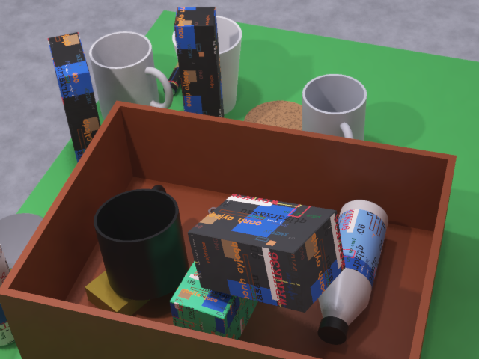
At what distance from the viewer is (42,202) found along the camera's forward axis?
43.26 inches

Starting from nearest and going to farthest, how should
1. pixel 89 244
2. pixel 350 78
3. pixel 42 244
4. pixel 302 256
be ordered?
pixel 302 256 → pixel 42 244 → pixel 89 244 → pixel 350 78

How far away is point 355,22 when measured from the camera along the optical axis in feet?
9.616

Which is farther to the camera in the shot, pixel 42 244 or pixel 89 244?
pixel 89 244

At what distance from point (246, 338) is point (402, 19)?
218.8 cm

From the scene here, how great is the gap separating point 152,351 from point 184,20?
40.0cm

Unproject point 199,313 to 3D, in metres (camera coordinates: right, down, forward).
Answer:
(-0.040, 0.134, 0.875)

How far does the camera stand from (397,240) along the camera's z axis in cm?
102.2

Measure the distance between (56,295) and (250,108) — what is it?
1.318ft

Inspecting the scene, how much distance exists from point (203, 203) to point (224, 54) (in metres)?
0.194

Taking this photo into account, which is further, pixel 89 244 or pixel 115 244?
pixel 89 244

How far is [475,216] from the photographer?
104.7cm

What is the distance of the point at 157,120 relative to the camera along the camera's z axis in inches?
40.82

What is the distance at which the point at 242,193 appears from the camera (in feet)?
3.546

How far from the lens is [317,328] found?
3.077 feet

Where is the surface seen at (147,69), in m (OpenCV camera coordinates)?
(-0.120, -0.143, 1.143)

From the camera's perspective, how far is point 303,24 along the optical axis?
293.9 centimetres
